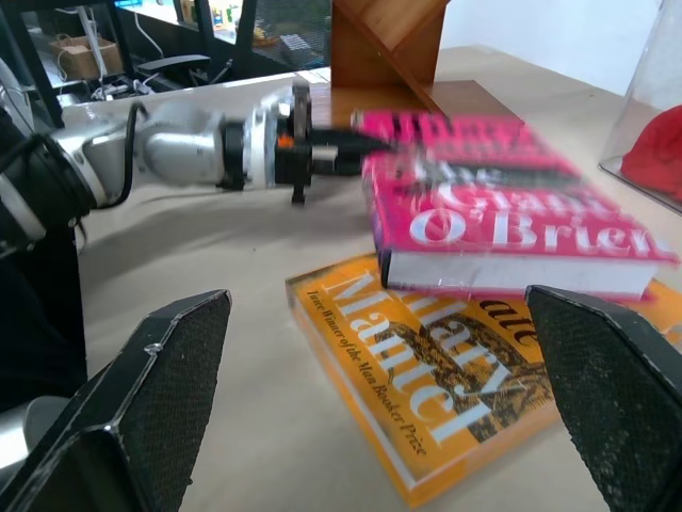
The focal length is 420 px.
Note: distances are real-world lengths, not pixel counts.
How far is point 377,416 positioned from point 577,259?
0.140 metres

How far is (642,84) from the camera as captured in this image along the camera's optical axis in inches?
16.06

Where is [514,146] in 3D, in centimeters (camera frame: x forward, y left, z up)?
(33.9, -14.6, 9.1)

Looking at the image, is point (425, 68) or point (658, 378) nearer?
point (658, 378)

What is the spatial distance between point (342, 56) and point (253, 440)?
1.842 ft

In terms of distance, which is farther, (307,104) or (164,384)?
(307,104)

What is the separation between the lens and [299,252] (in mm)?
357

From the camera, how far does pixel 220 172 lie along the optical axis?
353 mm

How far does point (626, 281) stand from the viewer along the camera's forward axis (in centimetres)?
23.9

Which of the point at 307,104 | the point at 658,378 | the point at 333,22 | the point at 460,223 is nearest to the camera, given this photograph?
the point at 658,378

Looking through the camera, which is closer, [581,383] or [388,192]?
[581,383]

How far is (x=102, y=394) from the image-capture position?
61mm

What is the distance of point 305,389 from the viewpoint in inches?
10.23

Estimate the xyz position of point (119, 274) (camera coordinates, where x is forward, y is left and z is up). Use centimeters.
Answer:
(33.7, 17.4, -1.3)

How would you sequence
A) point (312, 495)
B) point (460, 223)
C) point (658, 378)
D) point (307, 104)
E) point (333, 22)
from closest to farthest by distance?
point (658, 378)
point (312, 495)
point (460, 223)
point (307, 104)
point (333, 22)

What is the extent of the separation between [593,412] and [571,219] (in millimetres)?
213

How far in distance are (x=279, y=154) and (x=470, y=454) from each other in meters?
0.251

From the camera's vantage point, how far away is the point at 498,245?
23.6 cm

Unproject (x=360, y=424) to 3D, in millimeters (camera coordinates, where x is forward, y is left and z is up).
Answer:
(242, -15, -96)

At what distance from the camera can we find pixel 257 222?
38.9 centimetres

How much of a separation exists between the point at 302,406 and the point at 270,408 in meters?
0.019

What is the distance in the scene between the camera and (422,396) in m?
0.229

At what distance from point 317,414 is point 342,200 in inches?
8.91
